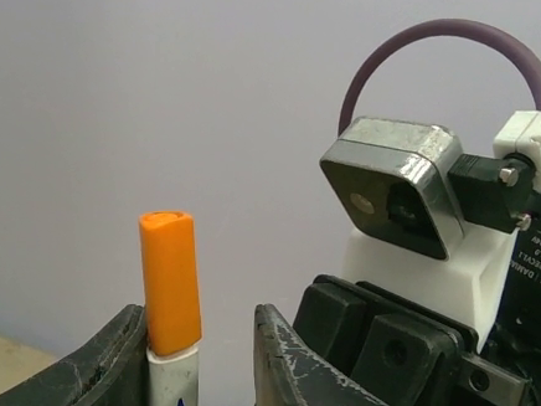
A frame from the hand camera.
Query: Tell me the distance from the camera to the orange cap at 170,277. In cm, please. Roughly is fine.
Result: 12 centimeters
